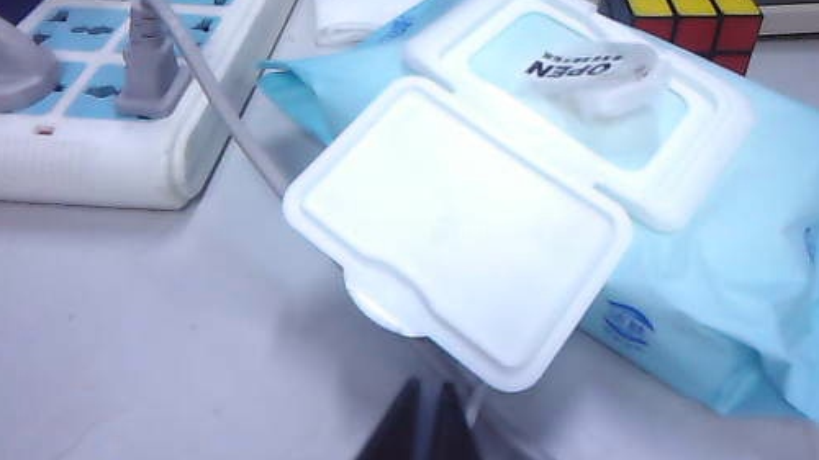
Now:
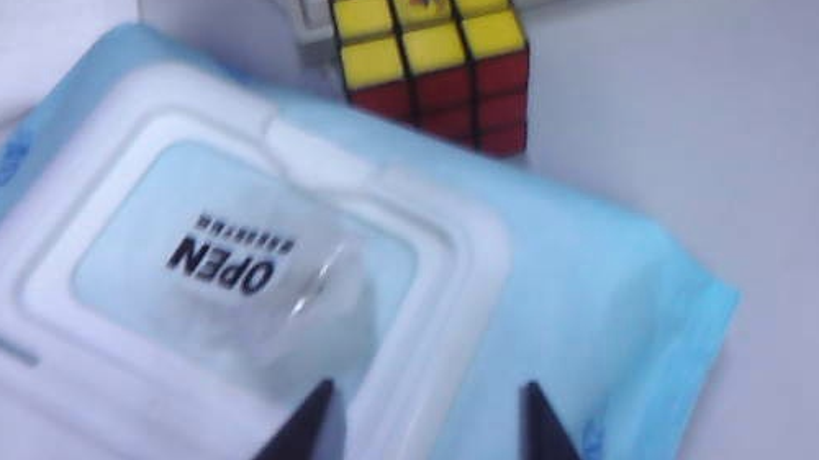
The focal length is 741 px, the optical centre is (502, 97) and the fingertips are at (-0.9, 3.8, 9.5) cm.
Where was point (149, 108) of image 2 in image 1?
out of view
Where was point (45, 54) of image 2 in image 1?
[384, 7]
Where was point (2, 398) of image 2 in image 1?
[431, 105]
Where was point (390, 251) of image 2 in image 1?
[667, 97]
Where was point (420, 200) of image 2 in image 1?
[693, 72]
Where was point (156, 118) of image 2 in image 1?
out of view
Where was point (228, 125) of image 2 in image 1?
[566, 7]
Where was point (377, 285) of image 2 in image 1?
[659, 113]
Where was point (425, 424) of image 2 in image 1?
[698, 183]
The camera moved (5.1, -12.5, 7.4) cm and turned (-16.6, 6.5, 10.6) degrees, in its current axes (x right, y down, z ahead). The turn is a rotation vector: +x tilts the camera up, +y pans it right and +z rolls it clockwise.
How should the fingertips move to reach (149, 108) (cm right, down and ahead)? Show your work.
In image 1: out of view, so can't triangulate
Depth by eye ≈ 19.3 cm
Right of the camera = (x − centre x) × depth ÷ focal length = (149 − 502) × 19.3 ÷ 741 = -9.2 cm
Down from the camera = (y − centre y) × depth ÷ focal length = (108 − 97) × 19.3 ÷ 741 = 0.3 cm
Offset = (right, down, depth) − fingertips = (-9.2, 0.3, 19.3) − (-0.9, 3.8, 9.5) = (-8.3, -3.5, 9.8) cm
If I closed now, would that point be between the fingertips? no
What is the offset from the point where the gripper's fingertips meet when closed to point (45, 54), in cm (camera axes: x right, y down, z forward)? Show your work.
In image 1: (384, 7)
Lens distortion: small
Corrected for the turn = (384, 7) rotated by (16.6, -6.5, -10.6) degrees = (245, -195)
Parallax in y = -195 − 54 = -249 px
Pixels from centre = -195 − 97 = -292 px
Depth = (focal length × move down − pixels from centre × move ahead) ÷ parallax = (741 × (-12.5) − (-292) × 7.4) ÷ (-249) = (-9262.5 − (-2160.8)) ÷ (-249) = -7101.7 ÷ (-249) = 28.5 cm
Right of the camera ≈ -17.4 cm
Down from the camera ≈ -1.6 cm
Offset = (right, down, depth) − fingertips = (-17.4, -1.6, 28.5) − (-0.9, 3.8, 9.5) = (-16.5, -5.4, 19.0) cm
If I closed now, would that point be between the fingertips? no
